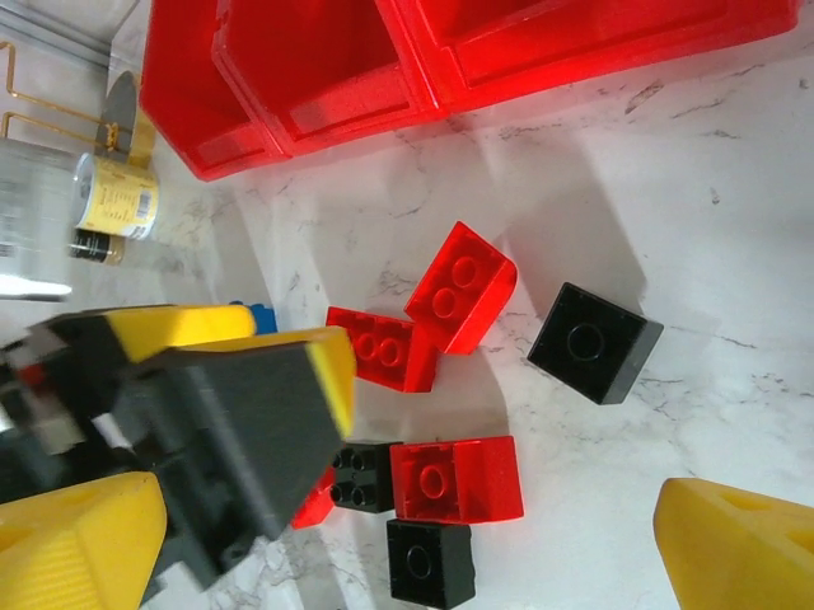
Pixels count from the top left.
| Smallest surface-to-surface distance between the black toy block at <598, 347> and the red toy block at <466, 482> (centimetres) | 3.6cm |
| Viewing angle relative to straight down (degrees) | 43° |
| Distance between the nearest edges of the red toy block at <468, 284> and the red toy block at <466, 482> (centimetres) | 3.5cm |
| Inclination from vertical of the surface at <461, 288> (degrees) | 86° |
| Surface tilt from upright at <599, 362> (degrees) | 86° |
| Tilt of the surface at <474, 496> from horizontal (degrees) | 23° |
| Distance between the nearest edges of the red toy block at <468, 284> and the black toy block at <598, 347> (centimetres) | 2.6cm |
